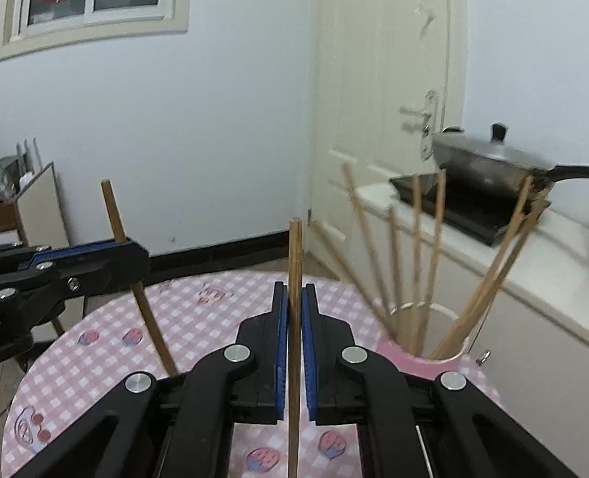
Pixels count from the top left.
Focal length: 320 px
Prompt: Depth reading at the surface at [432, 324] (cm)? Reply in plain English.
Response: The surface at [432, 324] sits about 28.5 centimeters away.

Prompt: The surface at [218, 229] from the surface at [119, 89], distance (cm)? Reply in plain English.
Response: ~93.1 centimeters

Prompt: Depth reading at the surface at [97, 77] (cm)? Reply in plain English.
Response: Roughly 113.8 centimeters from the viewpoint.

